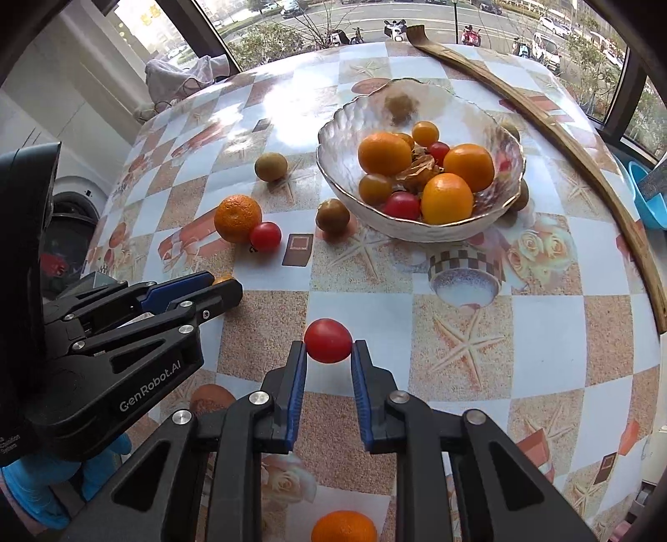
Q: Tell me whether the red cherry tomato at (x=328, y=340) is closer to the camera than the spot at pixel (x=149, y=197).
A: yes
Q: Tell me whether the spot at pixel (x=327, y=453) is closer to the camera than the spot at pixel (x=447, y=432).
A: no
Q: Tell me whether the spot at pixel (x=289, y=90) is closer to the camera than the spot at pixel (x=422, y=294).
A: no
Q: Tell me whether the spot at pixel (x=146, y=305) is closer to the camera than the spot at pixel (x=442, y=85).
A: yes
